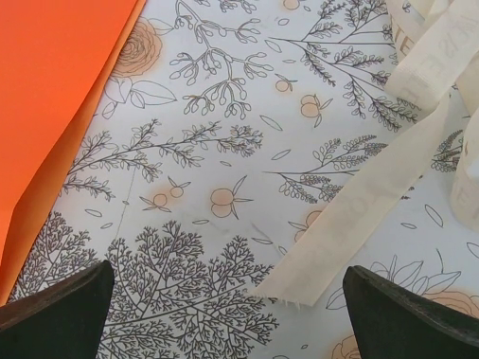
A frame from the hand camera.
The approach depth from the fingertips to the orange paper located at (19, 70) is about 4.4 in.
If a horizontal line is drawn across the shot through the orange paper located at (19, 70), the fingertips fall below it.
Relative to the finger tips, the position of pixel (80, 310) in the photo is lower.
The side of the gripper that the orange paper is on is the left.
